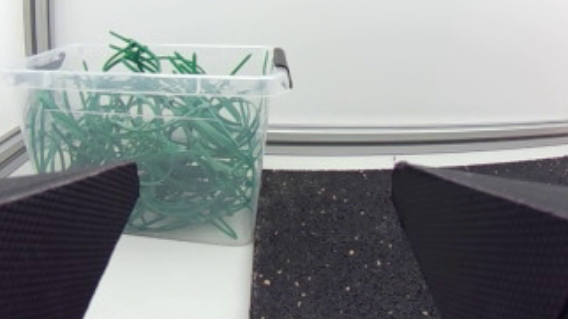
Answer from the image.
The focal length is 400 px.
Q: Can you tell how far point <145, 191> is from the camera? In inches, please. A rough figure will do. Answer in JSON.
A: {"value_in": 14}
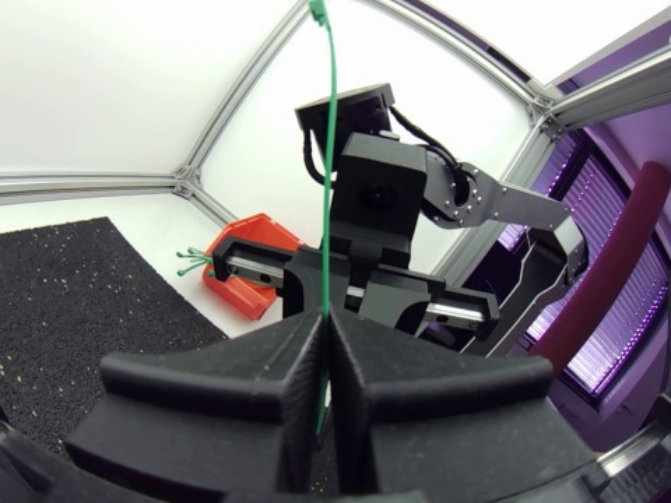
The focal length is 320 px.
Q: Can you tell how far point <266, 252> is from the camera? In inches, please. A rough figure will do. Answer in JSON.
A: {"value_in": 7}
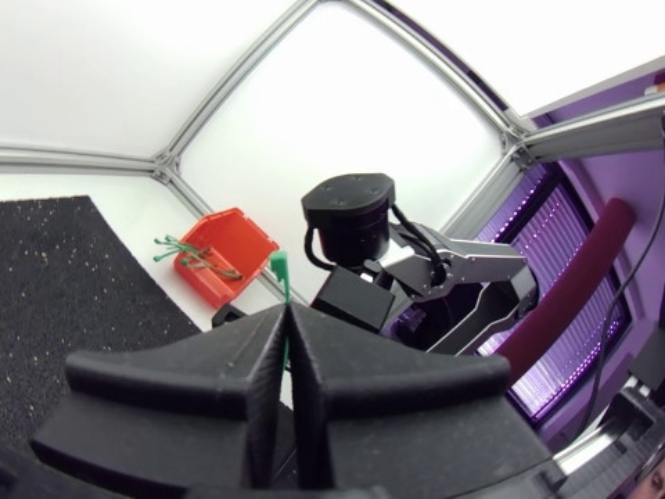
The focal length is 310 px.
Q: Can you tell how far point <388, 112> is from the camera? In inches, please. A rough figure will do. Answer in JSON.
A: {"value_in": 30}
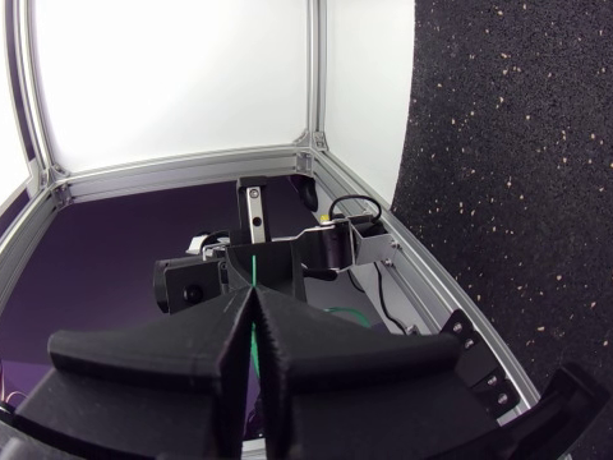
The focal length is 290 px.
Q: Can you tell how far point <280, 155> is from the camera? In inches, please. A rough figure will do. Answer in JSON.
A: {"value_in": 30}
